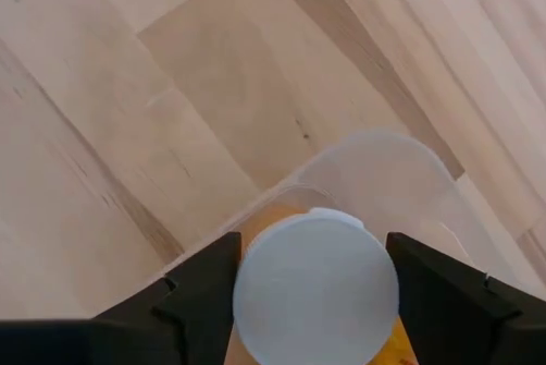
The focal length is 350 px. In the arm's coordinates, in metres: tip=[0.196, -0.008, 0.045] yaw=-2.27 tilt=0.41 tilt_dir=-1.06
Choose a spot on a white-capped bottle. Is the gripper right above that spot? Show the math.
White-capped bottle: at (317, 290)
Where the gripper would land: (318, 245)
Error right in the image ≈ -0.006 m
Error up in the image ≈ -0.007 m
Image right, in the arm's axes = (cos(yaw), sin(yaw)) = (cos(-2.27), sin(-2.27)) = (-0.644, -0.765)
Image up, in the arm's axes = (-sin(yaw), cos(yaw)) = (0.765, -0.644)
Move = error right × image right + error up × image up = -0.006 × (-0.644, -0.765) + (-0.007) × (0.765, -0.644) = (-0.001, 0.009) m
Goal = tip + move = (0.196, -0.008) + (-0.001, 0.009) = (0.195, 0.001) m
Distance to move = √((-0.001)² + 0.009²) = 0.009 m
Lined up (within 0.02 m)? 0.009 < 0.02, so yes
